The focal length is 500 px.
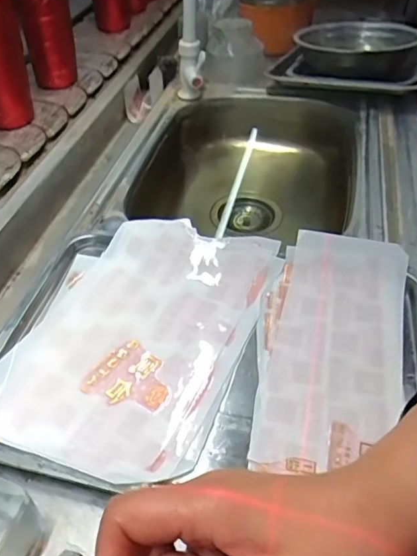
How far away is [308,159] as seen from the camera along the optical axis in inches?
30.95

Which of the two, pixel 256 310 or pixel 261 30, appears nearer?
pixel 256 310

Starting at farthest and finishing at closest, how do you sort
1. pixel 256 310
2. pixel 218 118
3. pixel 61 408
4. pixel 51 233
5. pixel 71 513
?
pixel 218 118
pixel 51 233
pixel 256 310
pixel 61 408
pixel 71 513

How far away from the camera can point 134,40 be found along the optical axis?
3.232 feet

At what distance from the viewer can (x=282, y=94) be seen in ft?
2.77

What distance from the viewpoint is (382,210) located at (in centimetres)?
59.4

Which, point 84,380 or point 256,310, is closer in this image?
point 84,380

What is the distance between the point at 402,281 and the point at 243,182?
0.33 m

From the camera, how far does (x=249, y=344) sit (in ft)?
1.52

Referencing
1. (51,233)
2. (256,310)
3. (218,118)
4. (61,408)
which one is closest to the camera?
(61,408)

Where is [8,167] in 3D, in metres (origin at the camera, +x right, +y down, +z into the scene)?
(-0.260, -0.143, 0.634)

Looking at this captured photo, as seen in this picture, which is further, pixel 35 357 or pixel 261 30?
pixel 261 30

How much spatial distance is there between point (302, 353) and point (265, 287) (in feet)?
0.29

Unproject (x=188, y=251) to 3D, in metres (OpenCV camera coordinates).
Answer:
(-0.022, -0.029, 0.538)

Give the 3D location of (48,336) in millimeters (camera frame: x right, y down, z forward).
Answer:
(-152, 56, 466)

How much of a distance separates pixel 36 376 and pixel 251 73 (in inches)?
24.85

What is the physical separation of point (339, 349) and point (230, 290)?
4.74 inches

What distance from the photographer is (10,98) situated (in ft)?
2.32

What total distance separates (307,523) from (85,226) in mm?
464

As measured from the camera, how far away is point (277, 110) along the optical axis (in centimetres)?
87.0

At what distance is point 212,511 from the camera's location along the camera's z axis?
7.99 inches

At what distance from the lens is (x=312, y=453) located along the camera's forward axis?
382 millimetres

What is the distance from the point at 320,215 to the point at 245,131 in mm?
239
